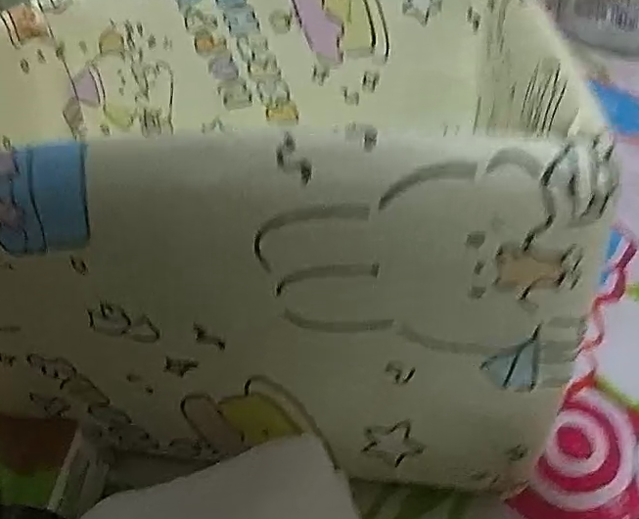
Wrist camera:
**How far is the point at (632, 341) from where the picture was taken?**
17.7 cm

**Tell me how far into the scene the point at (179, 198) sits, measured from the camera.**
9.1 cm

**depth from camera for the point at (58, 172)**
9.2 cm

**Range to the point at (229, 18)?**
21.7 cm

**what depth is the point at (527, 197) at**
8.2 cm

